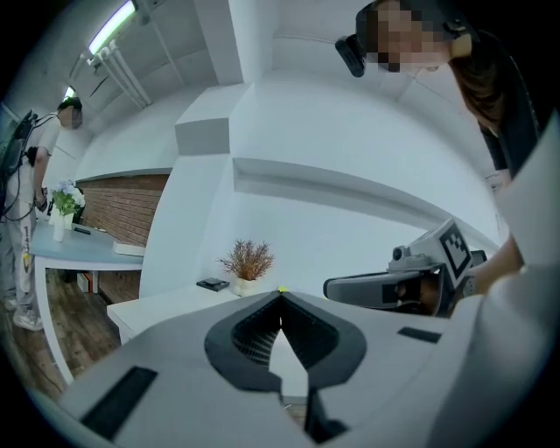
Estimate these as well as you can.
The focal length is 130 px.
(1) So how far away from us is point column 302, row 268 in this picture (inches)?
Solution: Around 29.1in.
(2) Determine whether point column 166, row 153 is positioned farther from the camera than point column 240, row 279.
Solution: Yep.
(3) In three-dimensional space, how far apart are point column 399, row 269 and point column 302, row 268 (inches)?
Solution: Around 24.7in.
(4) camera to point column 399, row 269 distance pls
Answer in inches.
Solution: Around 5.5in.
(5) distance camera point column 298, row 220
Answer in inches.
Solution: Around 31.1in.
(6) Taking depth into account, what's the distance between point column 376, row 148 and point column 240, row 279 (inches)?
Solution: Around 46.2in.
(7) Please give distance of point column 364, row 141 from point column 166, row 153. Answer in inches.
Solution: Around 59.3in.
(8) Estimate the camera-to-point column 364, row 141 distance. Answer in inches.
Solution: Around 29.2in.
